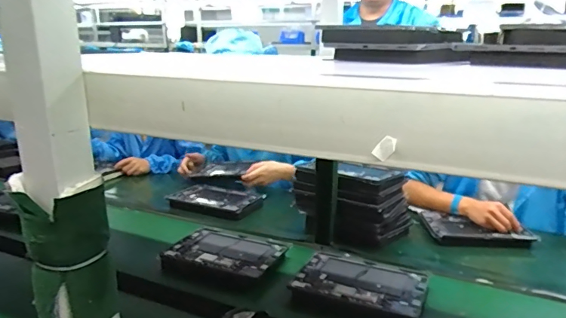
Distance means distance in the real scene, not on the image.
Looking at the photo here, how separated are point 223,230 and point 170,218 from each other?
212 millimetres

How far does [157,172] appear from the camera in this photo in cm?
165.8

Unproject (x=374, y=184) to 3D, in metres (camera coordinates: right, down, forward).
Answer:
(0.222, 0.063, 1.035)

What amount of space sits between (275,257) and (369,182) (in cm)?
28.8

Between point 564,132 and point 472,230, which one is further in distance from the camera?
point 472,230

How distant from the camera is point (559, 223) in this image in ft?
4.194

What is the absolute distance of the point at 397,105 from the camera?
0.259 metres

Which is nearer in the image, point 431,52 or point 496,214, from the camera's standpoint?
point 431,52

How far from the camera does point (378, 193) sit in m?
1.021

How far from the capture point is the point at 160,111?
1.115ft

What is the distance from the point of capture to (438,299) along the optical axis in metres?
0.838

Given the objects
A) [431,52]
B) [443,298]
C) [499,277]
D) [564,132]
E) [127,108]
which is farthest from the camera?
[499,277]

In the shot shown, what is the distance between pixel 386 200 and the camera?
3.382 feet

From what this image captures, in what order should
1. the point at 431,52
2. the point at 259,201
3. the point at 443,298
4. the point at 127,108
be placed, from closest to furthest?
the point at 127,108, the point at 431,52, the point at 443,298, the point at 259,201

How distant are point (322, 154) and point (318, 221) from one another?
0.811m

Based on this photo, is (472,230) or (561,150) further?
(472,230)

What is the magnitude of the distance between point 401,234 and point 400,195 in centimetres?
11.2

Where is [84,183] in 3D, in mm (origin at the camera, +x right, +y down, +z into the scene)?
(-169, 21, 372)

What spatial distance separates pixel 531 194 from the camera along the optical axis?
122.9 cm

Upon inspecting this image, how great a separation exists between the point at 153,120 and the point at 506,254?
103.7cm

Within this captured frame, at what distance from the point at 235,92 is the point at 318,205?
0.791m

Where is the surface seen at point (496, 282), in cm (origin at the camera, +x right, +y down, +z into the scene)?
(46.5, 26.9, 92.8)

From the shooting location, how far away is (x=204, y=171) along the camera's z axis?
1.568 meters
